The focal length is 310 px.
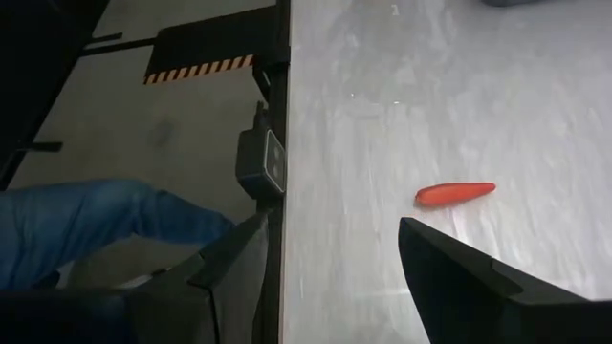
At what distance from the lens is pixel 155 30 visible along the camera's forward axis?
6.384 feet

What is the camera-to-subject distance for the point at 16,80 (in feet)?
5.33

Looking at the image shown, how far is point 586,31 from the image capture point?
0.971 feet

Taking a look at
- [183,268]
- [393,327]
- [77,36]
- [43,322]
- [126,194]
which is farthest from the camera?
[77,36]

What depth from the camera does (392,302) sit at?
21.4 cm

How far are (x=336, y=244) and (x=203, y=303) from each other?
0.636 ft

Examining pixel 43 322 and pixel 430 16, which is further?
pixel 430 16

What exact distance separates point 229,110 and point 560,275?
4.738ft

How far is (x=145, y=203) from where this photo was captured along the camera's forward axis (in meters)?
0.72

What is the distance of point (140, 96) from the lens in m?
1.66

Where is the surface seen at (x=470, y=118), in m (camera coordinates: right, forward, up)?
(0.145, 0.273, 0.048)

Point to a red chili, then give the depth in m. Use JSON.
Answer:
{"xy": [456, 194], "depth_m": 0.233}

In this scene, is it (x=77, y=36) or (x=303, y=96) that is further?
(x=77, y=36)

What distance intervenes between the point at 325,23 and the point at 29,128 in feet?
6.59

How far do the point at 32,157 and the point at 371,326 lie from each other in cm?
202.7

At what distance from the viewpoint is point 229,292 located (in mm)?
67

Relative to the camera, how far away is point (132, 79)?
174.9 centimetres

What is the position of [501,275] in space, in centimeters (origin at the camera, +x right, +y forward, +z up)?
(4.2, 6.6, -2.2)
